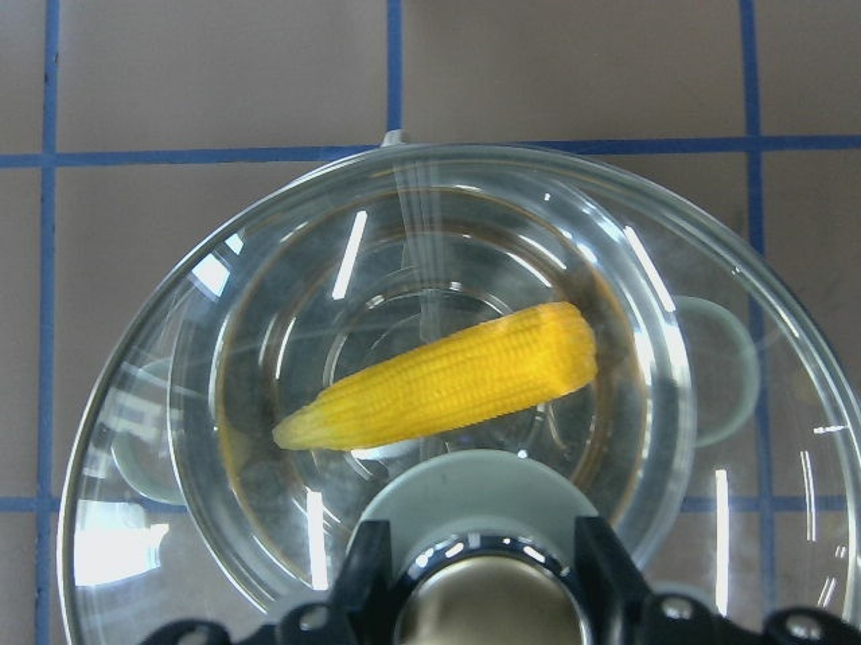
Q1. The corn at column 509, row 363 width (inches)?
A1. 1.5 in

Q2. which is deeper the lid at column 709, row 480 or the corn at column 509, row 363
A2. The lid

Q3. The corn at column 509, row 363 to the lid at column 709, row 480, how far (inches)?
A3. 8.8 in

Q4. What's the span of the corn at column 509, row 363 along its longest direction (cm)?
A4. 13.7 cm

